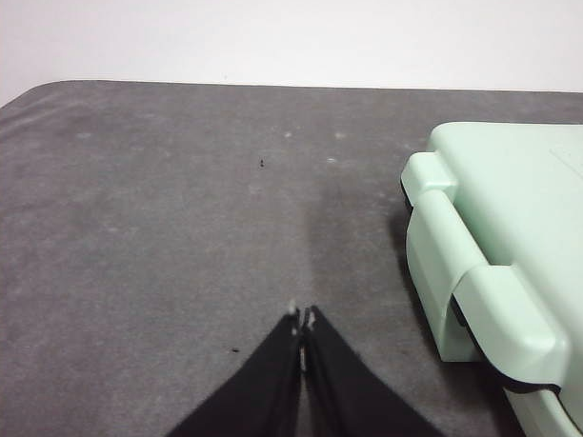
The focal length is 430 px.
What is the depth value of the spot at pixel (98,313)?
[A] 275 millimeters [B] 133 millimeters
A
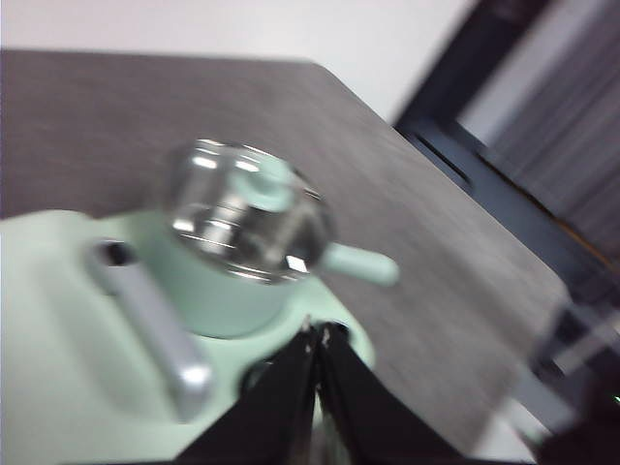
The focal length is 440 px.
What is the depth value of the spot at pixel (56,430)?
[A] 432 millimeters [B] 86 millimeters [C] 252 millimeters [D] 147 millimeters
C
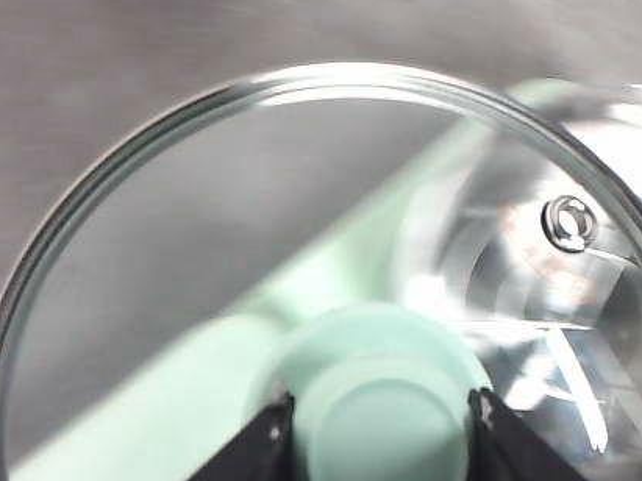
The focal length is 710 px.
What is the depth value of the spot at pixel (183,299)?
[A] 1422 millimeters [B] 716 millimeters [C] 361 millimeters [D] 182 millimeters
C
